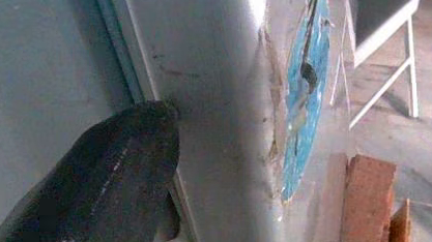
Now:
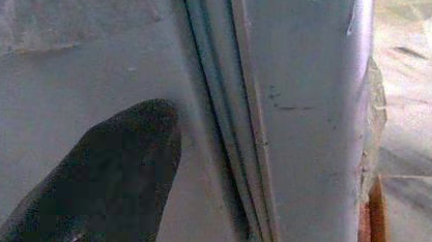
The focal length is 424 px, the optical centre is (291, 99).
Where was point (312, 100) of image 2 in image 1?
moved
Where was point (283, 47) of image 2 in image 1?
moved
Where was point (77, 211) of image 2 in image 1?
on the gripper
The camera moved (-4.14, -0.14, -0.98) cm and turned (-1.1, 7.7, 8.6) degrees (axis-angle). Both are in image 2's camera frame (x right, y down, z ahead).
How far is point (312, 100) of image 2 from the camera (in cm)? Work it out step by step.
Same point in image 1: it moved, so can't triangulate
Depth by eye ≈ 9.8 cm
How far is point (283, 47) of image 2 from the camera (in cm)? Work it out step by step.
Same point in image 1: it moved, so can't triangulate
Depth by eye ≈ 9.0 cm
